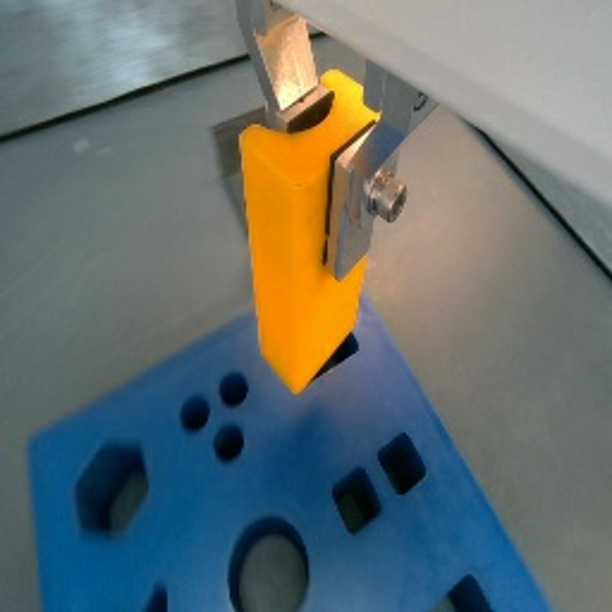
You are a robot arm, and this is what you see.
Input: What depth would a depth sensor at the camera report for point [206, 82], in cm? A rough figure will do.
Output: 47 cm.
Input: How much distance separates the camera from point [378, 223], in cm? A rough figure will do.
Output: 37 cm.
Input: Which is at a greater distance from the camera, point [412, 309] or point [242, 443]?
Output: Point [412, 309].
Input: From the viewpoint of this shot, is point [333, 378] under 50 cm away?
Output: Yep.
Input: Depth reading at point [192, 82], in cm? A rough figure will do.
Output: 47 cm.
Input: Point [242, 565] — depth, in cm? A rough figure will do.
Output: 23 cm.
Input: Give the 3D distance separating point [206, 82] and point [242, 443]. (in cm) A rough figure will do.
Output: 37 cm.
